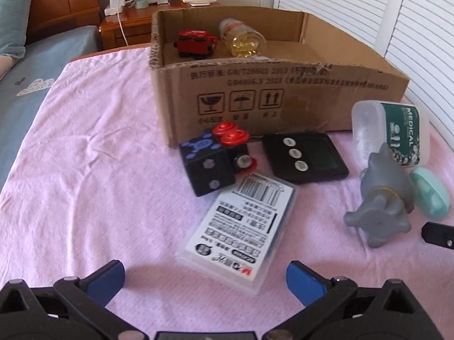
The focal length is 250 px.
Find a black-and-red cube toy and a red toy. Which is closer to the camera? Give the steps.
Black-and-red cube toy: pixel (214, 156), depth: about 15.7 cm
Red toy: pixel (192, 43), depth: about 27.7 cm
Depths: 15.7 < 27.7
Closer: black-and-red cube toy
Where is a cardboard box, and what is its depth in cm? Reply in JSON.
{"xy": [316, 71], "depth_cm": 16.5}
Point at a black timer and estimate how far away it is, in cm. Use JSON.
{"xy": [299, 158], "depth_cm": 19.8}
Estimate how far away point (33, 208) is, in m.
0.179
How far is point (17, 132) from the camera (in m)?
0.374
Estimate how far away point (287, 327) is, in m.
0.063
